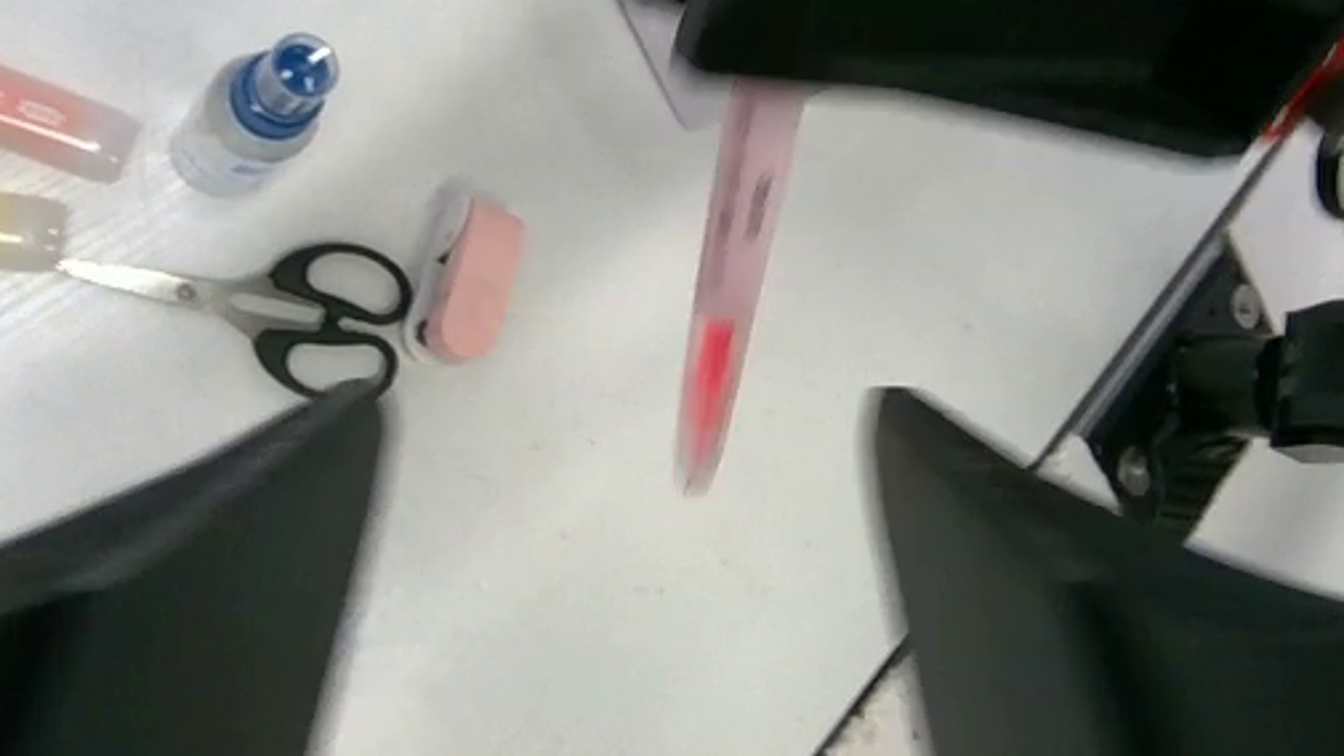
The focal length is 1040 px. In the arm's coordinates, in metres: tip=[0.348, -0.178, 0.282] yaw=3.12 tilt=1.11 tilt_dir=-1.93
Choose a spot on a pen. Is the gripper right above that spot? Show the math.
Pen: pixel (743, 166)
Going straight down, the gripper lands at: (243, 412)
Error right in the image ≈ -0.001 m
Error up in the image ≈ 0.029 m
Image right, in the arm's axes = (cos(yaw), sin(yaw)) = (cos(3.12), sin(3.12)) = (-1.000, 0.022)
Image up, in the arm's axes = (-sin(yaw), cos(yaw)) = (-0.022, -1.000)
Move = error right × image right + error up × image up = -0.001 × (-1.000, 0.022) + 0.029 × (-0.022, -1.000) = (0.000, -0.029) m
New position = tip + move = (0.348, -0.178) + (0.000, -0.029) = (0.348, -0.207) m
Distance to move = √(0.000² + (-0.029)²) = 0.029 m
Lined up (within 0.02 m)? 0.029 ≥ 0.02, so no
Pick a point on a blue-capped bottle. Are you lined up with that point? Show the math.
Blue-capped bottle: pixel (256, 113)
Going straight down, the gripper lands at: (243, 412)
Error right in the image ≈ -0.022 m
Error up in the image ≈ 0.079 m
Image right, in the arm's axes = (cos(yaw), sin(yaw)) = (cos(3.12), sin(3.12)) = (-1.000, 0.022)
Image up, in the arm's axes = (-sin(yaw), cos(yaw)) = (-0.022, -1.000)
Move = error right × image right + error up × image up = -0.022 × (-1.000, 0.022) + 0.079 × (-0.022, -1.000) = (0.020, -0.079) m
New position = tip + move = (0.348, -0.178) + (0.020, -0.079) = (0.368, -0.257) m
Distance to move = √(0.020² + (-0.079)²) = 0.081 m
Lined up (within 0.02 m)? 0.081 ≥ 0.02, so no
